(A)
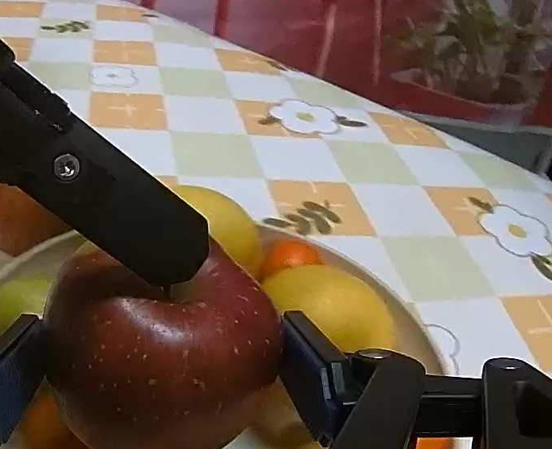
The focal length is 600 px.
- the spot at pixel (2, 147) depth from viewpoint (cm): 9
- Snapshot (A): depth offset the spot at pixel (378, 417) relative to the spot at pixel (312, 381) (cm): -3
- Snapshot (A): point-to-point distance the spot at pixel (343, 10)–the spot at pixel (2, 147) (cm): 101
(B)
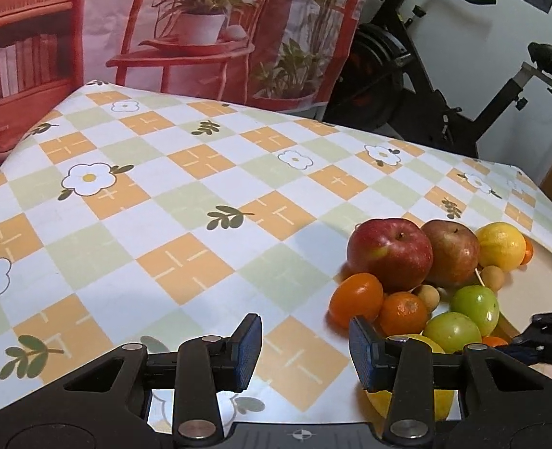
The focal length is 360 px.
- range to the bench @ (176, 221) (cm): 31
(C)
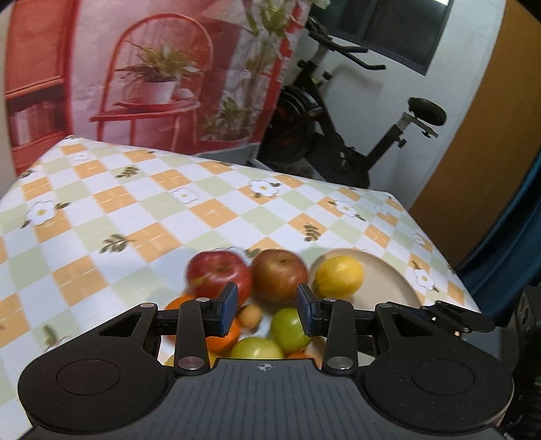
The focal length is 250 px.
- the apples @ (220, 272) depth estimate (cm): 23
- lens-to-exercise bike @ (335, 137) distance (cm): 113
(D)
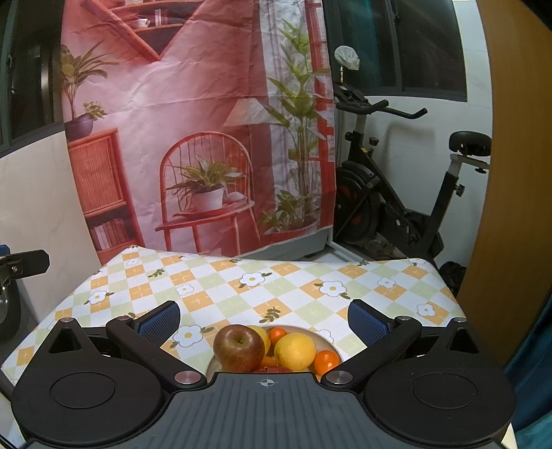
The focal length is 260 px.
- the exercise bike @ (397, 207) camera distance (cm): 106
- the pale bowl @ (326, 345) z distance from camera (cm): 36
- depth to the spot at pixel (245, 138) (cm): 105
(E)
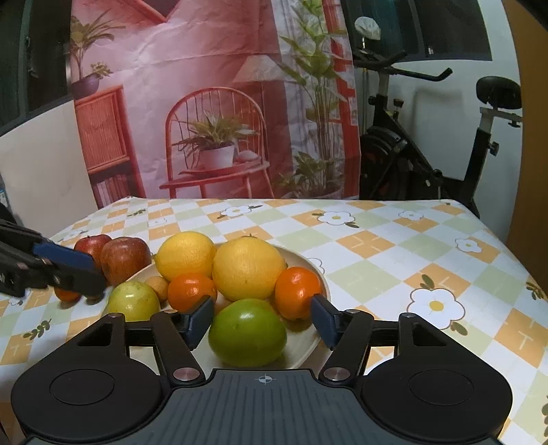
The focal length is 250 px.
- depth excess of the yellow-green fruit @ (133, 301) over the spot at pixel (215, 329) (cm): 5
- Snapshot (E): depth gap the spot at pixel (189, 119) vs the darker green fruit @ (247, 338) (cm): 75
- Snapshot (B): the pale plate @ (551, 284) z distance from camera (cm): 35
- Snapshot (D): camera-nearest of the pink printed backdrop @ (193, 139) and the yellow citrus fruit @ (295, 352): yellow citrus fruit
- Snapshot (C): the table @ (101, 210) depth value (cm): 31
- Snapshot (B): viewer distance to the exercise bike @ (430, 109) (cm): 128
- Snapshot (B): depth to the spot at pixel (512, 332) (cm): 26
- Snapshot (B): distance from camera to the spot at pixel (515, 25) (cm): 110
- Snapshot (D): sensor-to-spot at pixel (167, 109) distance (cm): 84
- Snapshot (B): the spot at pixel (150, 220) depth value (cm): 30
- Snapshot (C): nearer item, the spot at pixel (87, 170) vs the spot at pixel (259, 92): spot at pixel (87, 170)
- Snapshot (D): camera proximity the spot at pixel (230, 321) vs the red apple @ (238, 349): red apple @ (238, 349)
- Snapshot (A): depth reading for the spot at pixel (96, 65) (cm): 48
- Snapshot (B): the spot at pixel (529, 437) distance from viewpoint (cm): 4
